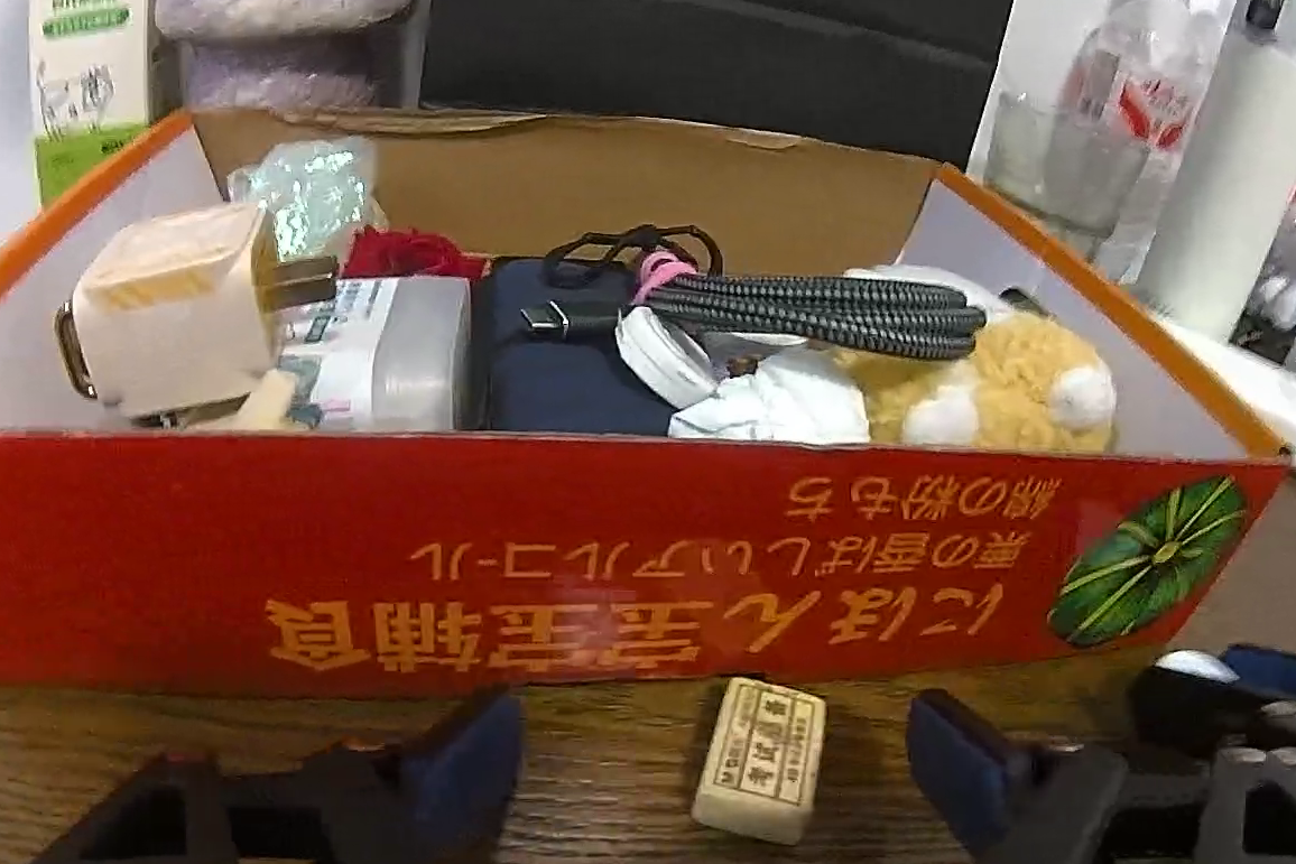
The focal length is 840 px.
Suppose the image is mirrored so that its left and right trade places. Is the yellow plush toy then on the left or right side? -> left
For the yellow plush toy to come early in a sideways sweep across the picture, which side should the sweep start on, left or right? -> right
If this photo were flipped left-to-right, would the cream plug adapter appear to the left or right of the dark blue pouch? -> right
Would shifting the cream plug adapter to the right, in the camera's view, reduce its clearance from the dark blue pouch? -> yes
